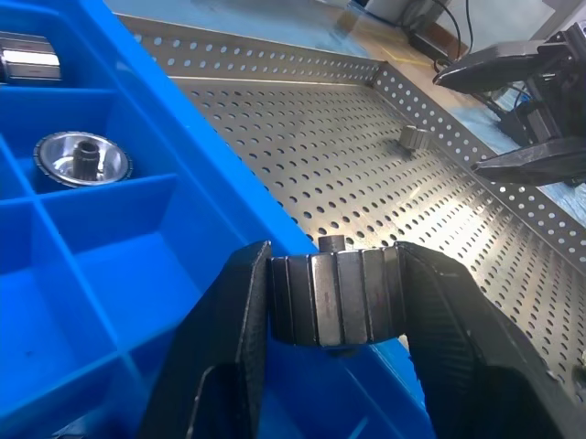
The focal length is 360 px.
What's the camera's distance to the metal rollers @ 338,296? A rough figure will do.
Answer:
78 millimetres
The spot at pixel 100,415: more than 170 millimetres from the lens or not?
Answer:
no
What's farther from the viewpoint: the spot at pixel 528,43 or the spot at pixel 224,194?
Answer:
the spot at pixel 528,43
How far from the metal rollers @ 338,296 is the spot at pixel 401,120? A rough figure will do.
Answer:
443 millimetres
Looking at this photo, is the spot at pixel 576,389 farther from the camera than the spot at pixel 401,120?
Answer:
no
